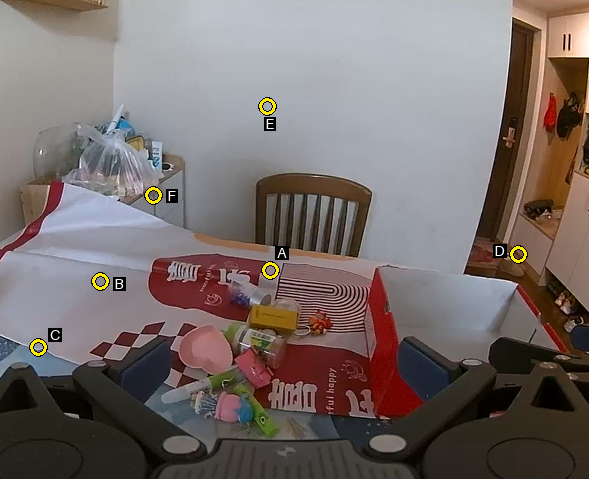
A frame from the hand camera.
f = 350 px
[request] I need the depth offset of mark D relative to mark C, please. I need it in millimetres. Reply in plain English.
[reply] My estimate is 2269 millimeters.
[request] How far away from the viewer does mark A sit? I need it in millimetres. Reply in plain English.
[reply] Roughly 712 millimeters from the viewpoint.
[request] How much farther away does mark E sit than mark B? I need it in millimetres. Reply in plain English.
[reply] by 680 millimeters
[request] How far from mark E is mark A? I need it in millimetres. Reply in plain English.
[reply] Straight line: 817 millimeters.
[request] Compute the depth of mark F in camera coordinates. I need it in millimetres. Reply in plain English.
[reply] I'd estimate 1111 millimeters.
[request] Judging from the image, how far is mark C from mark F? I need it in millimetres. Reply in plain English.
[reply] Somewhere around 762 millimeters.
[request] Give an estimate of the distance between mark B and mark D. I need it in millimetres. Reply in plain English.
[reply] About 3163 millimeters apart.
